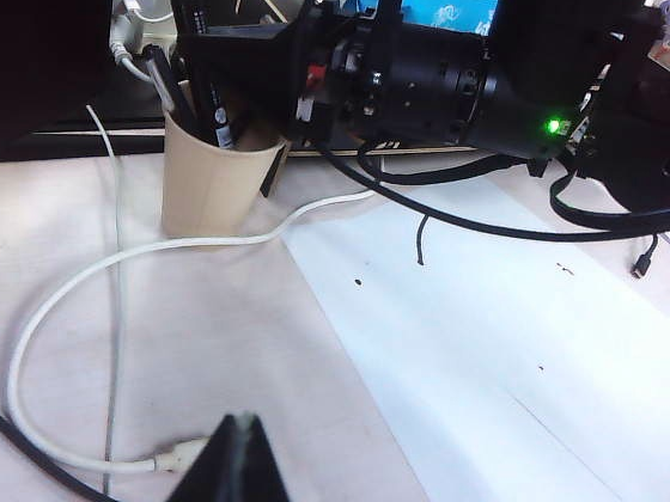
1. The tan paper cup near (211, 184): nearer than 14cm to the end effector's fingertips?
No
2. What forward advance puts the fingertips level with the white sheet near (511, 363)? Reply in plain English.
To be level with the white sheet near (511, 363), the gripper must still advance 21.4cm.
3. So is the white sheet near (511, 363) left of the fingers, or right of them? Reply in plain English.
Horizontally, the white sheet near (511, 363) is offset from the gripper to the right.
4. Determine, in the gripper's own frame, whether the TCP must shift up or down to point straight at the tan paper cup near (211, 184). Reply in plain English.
For pointing at the tan paper cup near (211, 184), the required vertical shift in the end effector's frame is down.
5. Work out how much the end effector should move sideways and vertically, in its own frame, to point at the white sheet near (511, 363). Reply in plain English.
To line the gripper up with the white sheet near (511, 363) in its own frame, it should move 15.3cm to the right and 19.0cm down.
